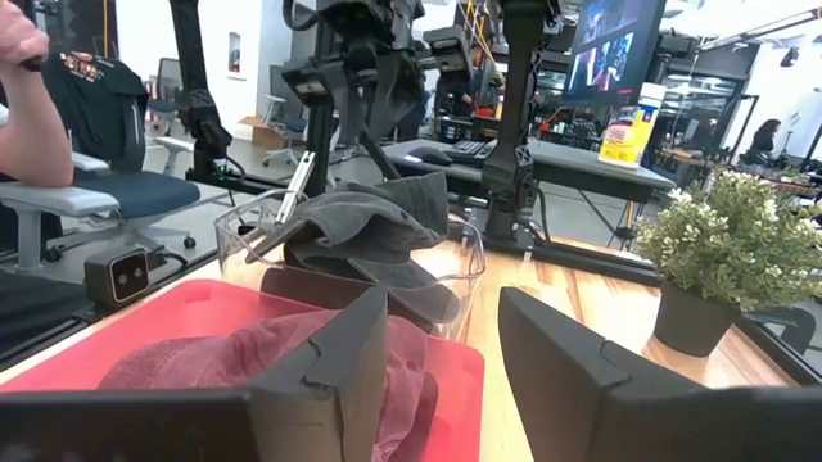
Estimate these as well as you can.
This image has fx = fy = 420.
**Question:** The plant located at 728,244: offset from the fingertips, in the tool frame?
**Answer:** 32.0 centimeters to the right, 10.4 centimeters down, 29.6 centimeters forward

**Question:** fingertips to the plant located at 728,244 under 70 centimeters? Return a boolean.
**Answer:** true

